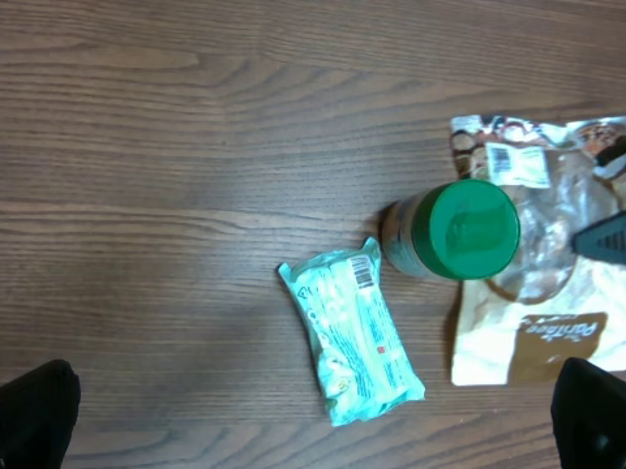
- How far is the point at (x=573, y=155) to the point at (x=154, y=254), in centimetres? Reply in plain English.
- Just about 36.6 cm.
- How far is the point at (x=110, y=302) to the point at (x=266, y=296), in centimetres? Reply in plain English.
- Just about 11.4 cm.
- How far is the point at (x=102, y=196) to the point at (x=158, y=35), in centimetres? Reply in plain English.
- Just about 13.1 cm.
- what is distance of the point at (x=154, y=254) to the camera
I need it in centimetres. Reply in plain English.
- Approximately 31.0 cm.
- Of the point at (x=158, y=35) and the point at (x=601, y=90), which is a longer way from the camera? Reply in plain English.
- The farther one is the point at (x=601, y=90).
